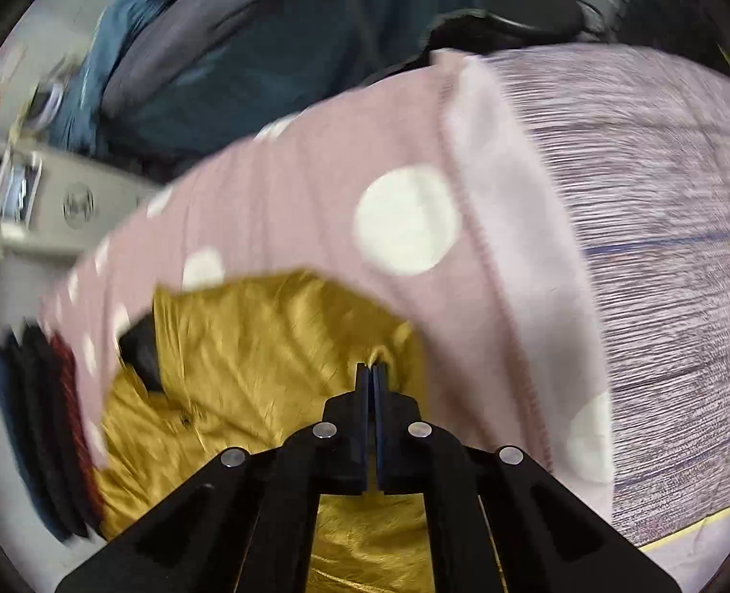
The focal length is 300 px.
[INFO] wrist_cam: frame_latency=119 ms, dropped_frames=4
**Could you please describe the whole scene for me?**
A black two-fingered gripper is positioned over a shiny, mustard-gold garment lying on pink fabric with white polka dots. Dark folded fabrics are stacked at the left, and blue and grey cloth lies near the top. A greyish surface with fine streaks fills the right side.

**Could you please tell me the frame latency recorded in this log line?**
The recorded frame latency is 119 ms.

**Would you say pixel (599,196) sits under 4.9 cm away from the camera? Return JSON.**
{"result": false}

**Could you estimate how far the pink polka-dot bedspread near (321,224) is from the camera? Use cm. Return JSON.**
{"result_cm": 19.0}

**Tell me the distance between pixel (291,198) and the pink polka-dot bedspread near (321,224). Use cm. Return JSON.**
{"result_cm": 3.6}

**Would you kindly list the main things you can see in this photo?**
I can see a black gripper, a shiny gold garment, pink fabric with white polka dots, a streaky grey surface, a stack of dark folded fabric and some blue and grey cloth.

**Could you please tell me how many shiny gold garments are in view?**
There is one shiny gold garment in view.

